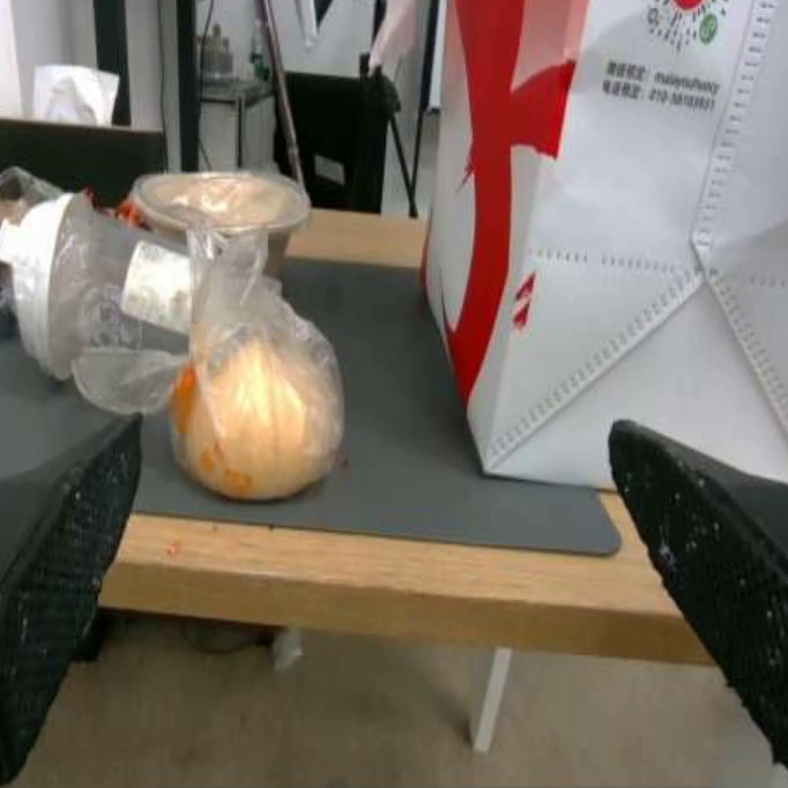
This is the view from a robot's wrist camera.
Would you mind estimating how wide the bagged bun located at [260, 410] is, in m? The bagged bun located at [260, 410]: about 0.079m.
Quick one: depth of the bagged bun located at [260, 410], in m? It's roughly 0.273m from the lens.
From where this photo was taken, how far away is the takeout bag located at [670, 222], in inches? Around 10.4in.
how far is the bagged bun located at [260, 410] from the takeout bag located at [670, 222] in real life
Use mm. About 208mm, straight-line.
